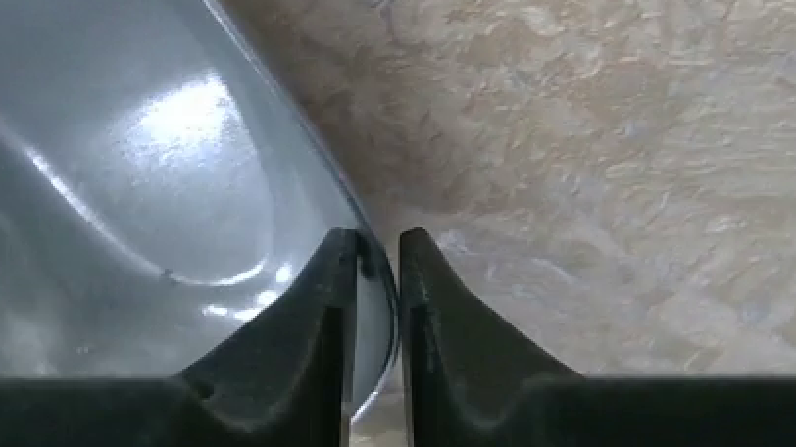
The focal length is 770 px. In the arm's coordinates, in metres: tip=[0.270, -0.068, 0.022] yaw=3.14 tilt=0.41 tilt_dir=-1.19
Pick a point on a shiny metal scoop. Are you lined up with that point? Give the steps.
Shiny metal scoop: at (10, 97)
Going straight down, the gripper lands at: (388, 205)
Offset right in the image ≈ -0.077 m
Offset up in the image ≈ 0.023 m
Image right, in the arm's axes = (cos(yaw), sin(yaw)) = (cos(3.14), sin(3.14)) = (-1.000, 0.002)
Image up, in the arm's axes = (-sin(yaw), cos(yaw)) = (-0.002, -1.000)
Move = offset right × image right + offset up × image up = -0.077 × (-1.000, 0.002) + 0.023 × (-0.002, -1.000) = (0.077, -0.023) m
Goal = tip + move = (0.270, -0.068) + (0.077, -0.023) = (0.347, -0.091) m
Length of the move = √(0.077² + (-0.023)²) = 0.080 m
Lined up (within 0.02 m)? 0.080 ≥ 0.02, so no
